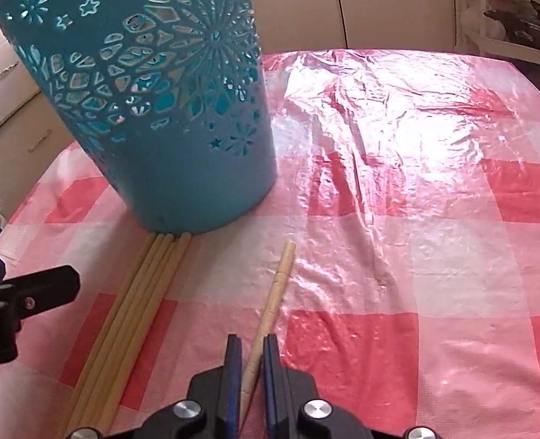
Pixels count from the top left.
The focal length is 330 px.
[request] How far is the spot at 81,297 from where the picture was taken?
[reply] 16.9 cm
[request] distance camera the spot at 345,64
[reply] 31.9 cm
[request] How far away does the spot at 429,390 sit from the point where this was shot?
[reply] 9.9 cm
[request] Distance, the spot at 99,224 to the spot at 133,369?
[reply] 12.2 cm
[request] What distance is the spot at 105,156 from the camera at?
[reply] 14.4 cm
